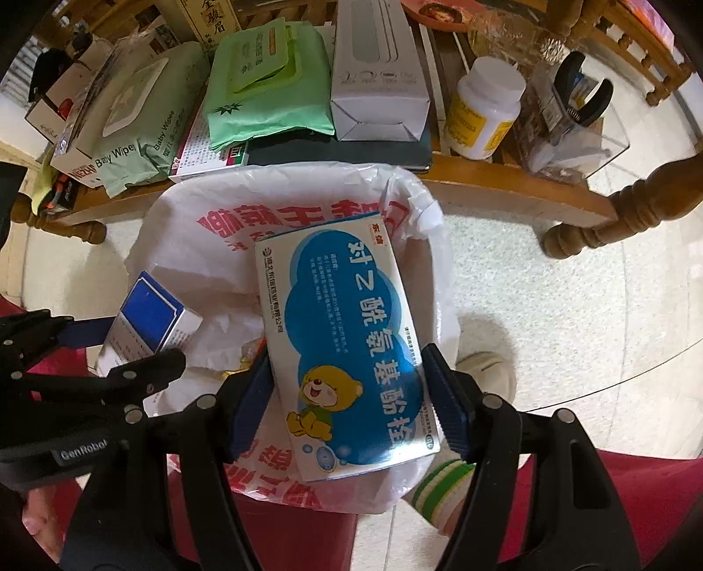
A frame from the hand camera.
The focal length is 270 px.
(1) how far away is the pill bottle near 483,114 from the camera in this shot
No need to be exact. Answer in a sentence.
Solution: The depth is 14cm.
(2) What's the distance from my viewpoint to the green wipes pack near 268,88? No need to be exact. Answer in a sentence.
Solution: Its depth is about 16cm.
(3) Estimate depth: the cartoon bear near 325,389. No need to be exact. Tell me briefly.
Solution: Roughly 10cm from the viewpoint.
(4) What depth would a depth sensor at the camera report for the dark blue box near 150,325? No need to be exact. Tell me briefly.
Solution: Depth: 13cm.
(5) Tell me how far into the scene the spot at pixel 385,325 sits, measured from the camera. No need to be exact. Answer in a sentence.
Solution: The camera is 11cm from the spot at pixel 385,325.
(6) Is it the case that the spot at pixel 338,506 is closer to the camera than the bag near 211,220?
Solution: Yes.
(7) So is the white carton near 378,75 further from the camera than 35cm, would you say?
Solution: No.
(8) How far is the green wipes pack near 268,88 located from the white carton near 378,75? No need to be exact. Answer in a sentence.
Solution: That's roughly 8cm.
